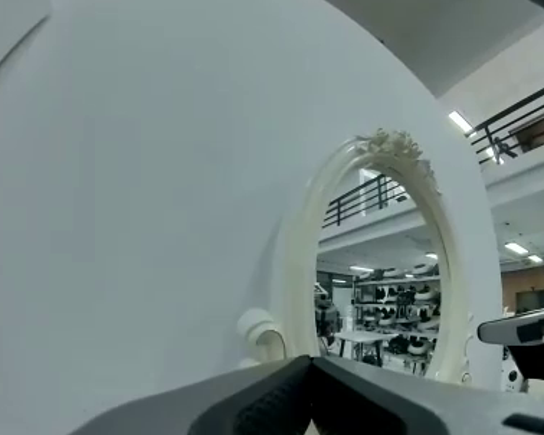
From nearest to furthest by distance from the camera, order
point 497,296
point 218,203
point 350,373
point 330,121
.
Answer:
point 350,373, point 218,203, point 330,121, point 497,296

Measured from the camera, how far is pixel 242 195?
1.225 feet

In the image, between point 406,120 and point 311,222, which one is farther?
point 406,120

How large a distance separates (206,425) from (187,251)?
29.6cm

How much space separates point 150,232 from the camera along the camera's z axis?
314mm

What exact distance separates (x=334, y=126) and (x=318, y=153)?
10.2 centimetres

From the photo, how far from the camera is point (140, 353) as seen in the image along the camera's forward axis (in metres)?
0.256

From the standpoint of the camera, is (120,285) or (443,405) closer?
(443,405)

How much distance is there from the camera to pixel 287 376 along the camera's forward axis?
0.253 feet

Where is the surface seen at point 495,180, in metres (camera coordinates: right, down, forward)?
(2.967, -0.642, 2.062)

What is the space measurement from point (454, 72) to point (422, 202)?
5162mm

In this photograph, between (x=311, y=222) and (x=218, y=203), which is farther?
(x=218, y=203)

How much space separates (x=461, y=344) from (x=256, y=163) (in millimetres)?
666

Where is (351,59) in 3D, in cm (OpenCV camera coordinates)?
(24.6, -54.2, 63.8)

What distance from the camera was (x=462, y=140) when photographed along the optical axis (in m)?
0.848

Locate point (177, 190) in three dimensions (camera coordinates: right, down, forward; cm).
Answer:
(-15.1, -4.5, 34.5)

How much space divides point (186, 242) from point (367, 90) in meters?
0.658

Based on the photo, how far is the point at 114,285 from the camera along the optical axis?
10.82 inches

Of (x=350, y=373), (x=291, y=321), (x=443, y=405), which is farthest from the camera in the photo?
(x=291, y=321)

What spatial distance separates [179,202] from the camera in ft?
1.117

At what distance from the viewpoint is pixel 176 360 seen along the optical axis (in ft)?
0.875

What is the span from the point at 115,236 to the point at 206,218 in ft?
0.460

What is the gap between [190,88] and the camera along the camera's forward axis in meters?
0.415
